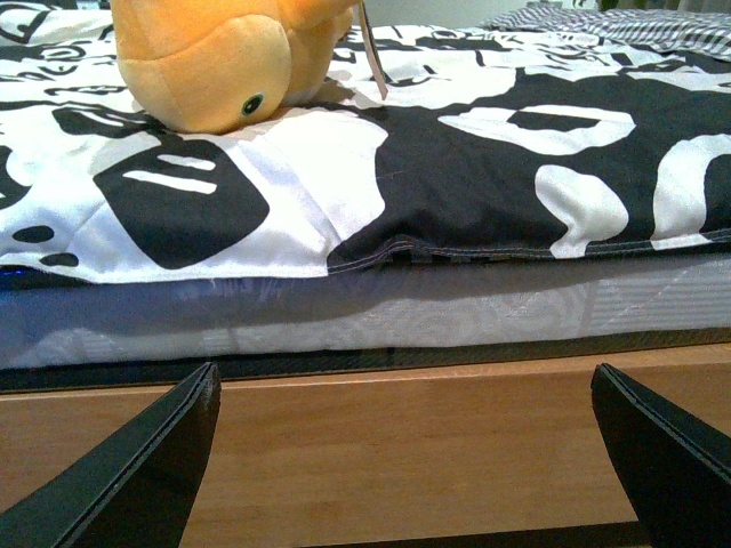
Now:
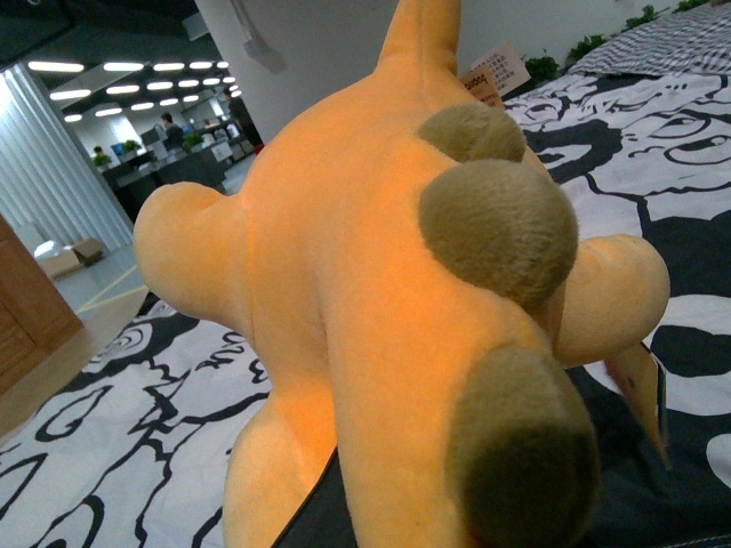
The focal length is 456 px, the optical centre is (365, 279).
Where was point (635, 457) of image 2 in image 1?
on the gripper
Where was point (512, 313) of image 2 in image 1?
moved
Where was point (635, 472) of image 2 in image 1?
on the gripper
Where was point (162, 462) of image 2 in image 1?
on the gripper
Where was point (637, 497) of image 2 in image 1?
on the gripper
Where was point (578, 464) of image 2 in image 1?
on the gripper
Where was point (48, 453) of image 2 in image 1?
out of view
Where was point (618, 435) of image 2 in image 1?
on the gripper
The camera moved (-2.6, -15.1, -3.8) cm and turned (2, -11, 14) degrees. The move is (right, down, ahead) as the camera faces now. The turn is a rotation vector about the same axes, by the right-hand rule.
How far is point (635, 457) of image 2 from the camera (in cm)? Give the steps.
In image 1: it moves with the camera, so can't triangulate
Depth by eye ≈ 7.8 cm
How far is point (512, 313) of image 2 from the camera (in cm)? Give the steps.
In image 1: it moved, so can't triangulate
Depth by eye ≈ 5.2 cm
